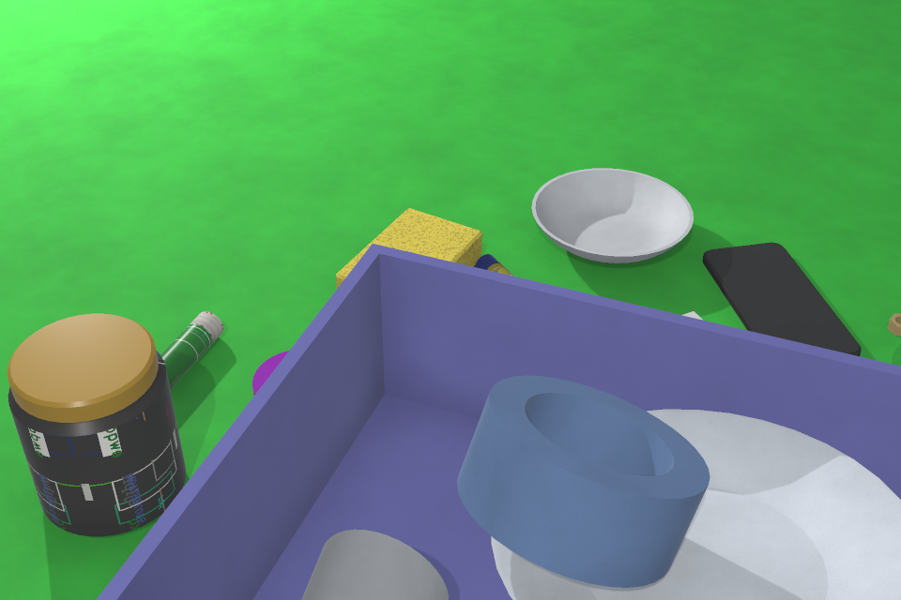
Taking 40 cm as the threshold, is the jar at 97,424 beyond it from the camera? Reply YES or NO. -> YES
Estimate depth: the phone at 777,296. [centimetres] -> about 84.6 cm
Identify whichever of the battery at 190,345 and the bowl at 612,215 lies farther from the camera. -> the bowl
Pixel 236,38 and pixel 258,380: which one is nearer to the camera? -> pixel 258,380
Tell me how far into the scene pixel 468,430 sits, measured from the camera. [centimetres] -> about 73.8 cm
